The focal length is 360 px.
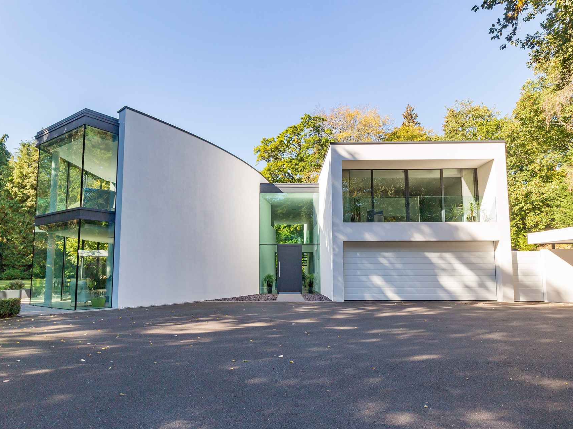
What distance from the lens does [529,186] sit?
1977cm

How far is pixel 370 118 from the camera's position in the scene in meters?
25.3

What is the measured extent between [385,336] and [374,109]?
73.3ft

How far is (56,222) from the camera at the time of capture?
35.2 ft

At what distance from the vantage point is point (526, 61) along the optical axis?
11.6 meters

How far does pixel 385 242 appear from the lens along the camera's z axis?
12208mm

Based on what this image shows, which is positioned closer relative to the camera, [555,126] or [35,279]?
[35,279]

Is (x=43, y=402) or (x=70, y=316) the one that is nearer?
(x=43, y=402)

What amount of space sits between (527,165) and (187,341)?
2310cm

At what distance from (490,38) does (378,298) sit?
7936 mm

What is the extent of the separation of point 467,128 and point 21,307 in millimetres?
27631

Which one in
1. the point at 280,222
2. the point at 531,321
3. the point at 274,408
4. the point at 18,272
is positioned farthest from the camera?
the point at 18,272

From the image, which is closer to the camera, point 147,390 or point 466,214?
point 147,390

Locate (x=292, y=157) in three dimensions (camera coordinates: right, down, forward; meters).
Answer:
(0.43, -4.25, 26.51)

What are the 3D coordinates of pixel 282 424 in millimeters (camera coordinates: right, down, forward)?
(-33, 1617, 2747)

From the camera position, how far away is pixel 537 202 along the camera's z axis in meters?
20.4

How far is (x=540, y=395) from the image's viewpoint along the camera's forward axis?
3437mm

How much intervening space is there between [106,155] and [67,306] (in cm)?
464

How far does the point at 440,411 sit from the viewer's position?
303 cm

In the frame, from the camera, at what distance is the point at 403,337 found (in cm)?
617

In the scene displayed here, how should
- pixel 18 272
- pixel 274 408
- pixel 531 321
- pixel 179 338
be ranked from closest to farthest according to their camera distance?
pixel 274 408
pixel 179 338
pixel 531 321
pixel 18 272

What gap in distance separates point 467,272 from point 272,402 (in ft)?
35.4

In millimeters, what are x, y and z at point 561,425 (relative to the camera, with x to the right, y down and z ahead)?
(2064, 1591, 2772)
